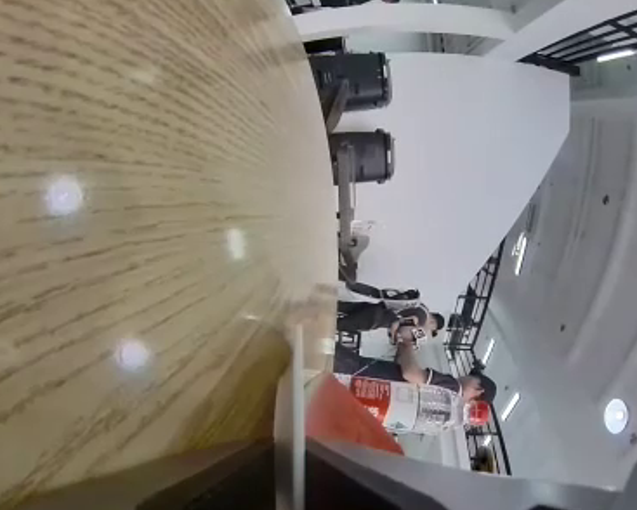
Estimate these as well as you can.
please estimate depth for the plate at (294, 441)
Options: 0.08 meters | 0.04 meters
0.08 meters
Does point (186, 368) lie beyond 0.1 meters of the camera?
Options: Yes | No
No
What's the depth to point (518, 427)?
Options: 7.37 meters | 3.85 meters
3.85 meters
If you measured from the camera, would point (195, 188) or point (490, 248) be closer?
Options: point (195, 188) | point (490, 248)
point (195, 188)
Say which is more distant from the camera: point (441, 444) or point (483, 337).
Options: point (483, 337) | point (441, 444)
point (483, 337)
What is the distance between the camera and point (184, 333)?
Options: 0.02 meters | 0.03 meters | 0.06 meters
0.06 meters
